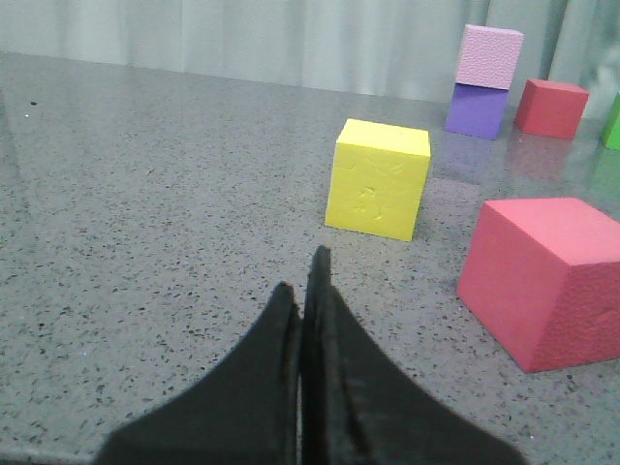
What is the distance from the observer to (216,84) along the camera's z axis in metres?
0.687

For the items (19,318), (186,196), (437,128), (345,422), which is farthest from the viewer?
(437,128)

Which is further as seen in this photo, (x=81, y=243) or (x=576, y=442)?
(x=81, y=243)

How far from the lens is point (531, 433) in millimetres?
190

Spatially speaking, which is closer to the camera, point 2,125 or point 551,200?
point 551,200

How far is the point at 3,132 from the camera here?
0.427m

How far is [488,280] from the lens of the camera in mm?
243

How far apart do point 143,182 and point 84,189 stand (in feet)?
0.133

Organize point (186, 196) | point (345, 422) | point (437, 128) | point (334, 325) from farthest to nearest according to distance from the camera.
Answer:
point (437, 128), point (186, 196), point (334, 325), point (345, 422)

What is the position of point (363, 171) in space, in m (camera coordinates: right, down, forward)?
(0.034, -0.025, 0.306)

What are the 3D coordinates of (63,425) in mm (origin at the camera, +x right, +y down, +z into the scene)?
(-89, 77, 171)

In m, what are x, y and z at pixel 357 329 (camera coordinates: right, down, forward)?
(0.010, 0.024, 0.097)

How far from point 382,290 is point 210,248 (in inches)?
4.13

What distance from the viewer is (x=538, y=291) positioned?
8.35 inches

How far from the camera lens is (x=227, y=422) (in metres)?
0.061

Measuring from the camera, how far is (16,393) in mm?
181

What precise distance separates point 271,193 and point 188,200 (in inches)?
2.52

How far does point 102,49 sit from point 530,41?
63.3 cm

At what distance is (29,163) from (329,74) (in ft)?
1.534

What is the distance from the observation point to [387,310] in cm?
25.1

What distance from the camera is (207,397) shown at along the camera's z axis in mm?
68

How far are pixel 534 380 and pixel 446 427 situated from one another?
0.594 ft

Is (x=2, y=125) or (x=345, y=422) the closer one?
(x=345, y=422)
